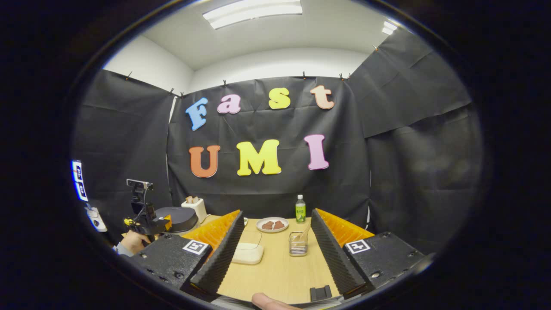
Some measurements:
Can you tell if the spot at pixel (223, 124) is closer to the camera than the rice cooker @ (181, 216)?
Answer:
No
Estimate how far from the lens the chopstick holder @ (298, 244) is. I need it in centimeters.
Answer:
Along the camera's viewing axis, the chopstick holder @ (298, 244) is 42.4 cm out.
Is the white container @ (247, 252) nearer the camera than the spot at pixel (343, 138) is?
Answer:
Yes
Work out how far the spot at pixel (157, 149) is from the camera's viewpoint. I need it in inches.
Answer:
The z-distance from the camera to the spot at pixel (157, 149) is 35.1 in.
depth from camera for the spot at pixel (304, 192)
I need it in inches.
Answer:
Along the camera's viewing axis, the spot at pixel (304, 192) is 38.7 in out.
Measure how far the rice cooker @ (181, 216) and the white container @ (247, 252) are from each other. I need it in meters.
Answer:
A straight line from the rice cooker @ (181, 216) to the white container @ (247, 252) would be 0.310 m long.
